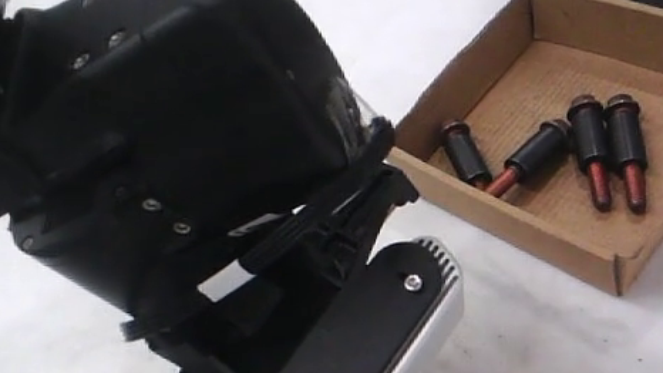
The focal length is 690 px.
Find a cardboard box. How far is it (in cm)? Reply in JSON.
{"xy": [559, 43], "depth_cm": 45.7}
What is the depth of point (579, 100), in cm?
40.7
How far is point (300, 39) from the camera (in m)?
0.19
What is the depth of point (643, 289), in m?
0.36
